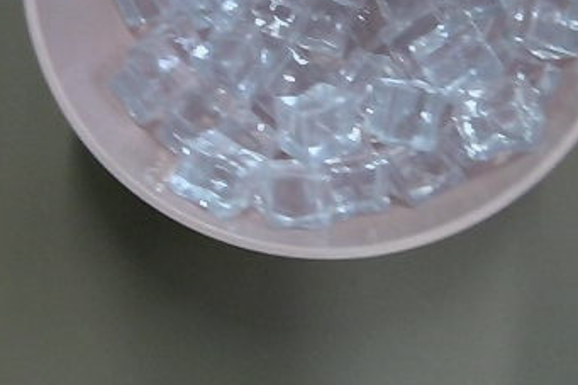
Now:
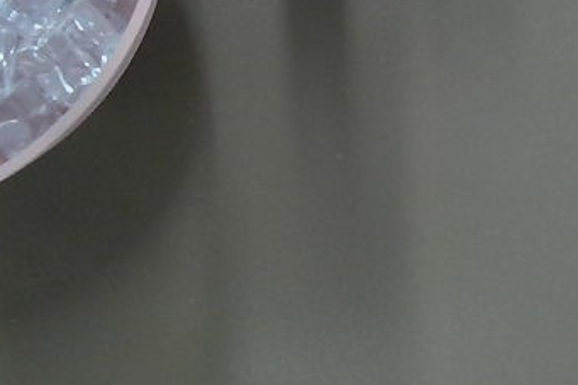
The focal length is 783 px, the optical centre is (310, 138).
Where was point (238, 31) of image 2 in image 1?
hidden
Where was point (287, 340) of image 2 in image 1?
out of view
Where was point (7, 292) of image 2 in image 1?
[331, 312]
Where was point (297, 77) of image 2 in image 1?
out of view
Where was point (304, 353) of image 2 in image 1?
out of view
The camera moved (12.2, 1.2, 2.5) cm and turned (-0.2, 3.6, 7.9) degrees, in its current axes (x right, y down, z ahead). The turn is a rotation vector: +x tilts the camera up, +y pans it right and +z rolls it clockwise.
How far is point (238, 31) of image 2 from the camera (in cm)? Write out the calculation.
Same point in image 1: hidden, so can't triangulate
Depth ≈ 32.7 cm
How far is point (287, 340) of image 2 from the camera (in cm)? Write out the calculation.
Same point in image 1: out of view, so can't triangulate
Depth ≈ 32.2 cm
